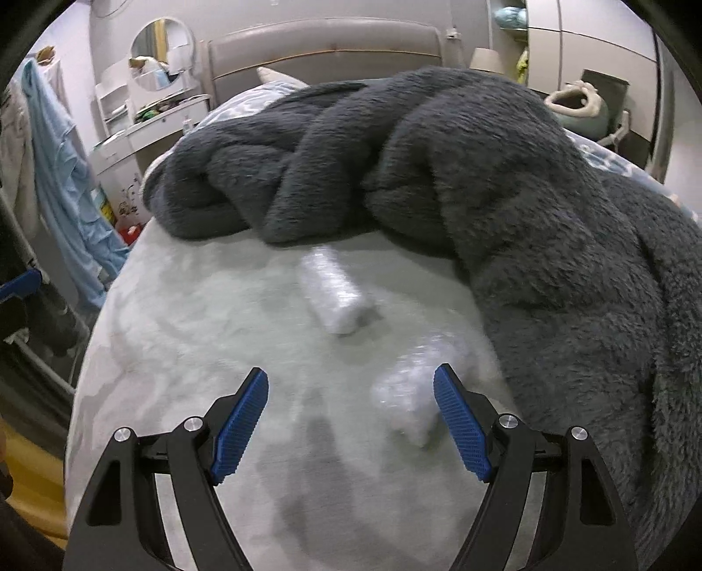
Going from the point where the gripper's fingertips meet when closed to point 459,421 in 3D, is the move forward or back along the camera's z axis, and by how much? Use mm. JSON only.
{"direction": "back", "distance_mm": 46}

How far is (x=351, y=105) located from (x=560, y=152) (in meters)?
0.16

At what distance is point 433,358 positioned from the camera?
13.5 centimetres

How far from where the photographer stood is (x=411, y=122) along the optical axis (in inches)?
5.43

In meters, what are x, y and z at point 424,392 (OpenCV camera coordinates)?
(0.035, 0.047, 0.122)

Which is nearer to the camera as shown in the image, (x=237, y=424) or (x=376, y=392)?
(x=237, y=424)

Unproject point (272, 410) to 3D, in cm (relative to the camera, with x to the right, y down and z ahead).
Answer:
(-4.7, 6.9, 14.7)

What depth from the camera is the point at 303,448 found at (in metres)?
0.13

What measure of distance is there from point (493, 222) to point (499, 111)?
0.225ft

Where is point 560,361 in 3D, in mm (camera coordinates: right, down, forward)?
(110, 34, 107)

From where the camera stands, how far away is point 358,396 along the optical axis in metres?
0.15

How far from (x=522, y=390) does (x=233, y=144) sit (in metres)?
0.33

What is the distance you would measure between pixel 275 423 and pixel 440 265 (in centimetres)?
18.2

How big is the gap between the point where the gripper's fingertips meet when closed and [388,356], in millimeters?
45

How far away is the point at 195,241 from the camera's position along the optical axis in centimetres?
29.6

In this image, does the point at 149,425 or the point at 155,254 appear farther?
the point at 155,254

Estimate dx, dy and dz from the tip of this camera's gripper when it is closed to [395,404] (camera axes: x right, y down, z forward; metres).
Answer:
(0.021, 0.016, -0.007)

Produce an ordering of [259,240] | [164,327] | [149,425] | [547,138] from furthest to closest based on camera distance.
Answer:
[259,240] → [164,327] → [149,425] → [547,138]

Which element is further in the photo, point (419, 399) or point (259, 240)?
point (259, 240)

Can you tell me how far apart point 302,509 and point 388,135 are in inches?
9.86

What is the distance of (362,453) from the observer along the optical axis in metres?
0.13

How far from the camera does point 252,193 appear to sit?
0.808 feet

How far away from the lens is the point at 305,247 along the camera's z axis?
0.855 ft

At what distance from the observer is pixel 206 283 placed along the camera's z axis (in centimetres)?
23.6

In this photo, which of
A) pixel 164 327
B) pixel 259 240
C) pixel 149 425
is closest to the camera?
pixel 149 425

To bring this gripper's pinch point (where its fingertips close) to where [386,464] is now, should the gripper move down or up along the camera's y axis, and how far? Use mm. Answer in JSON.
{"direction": "down", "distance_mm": 52}

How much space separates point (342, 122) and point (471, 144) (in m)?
0.11
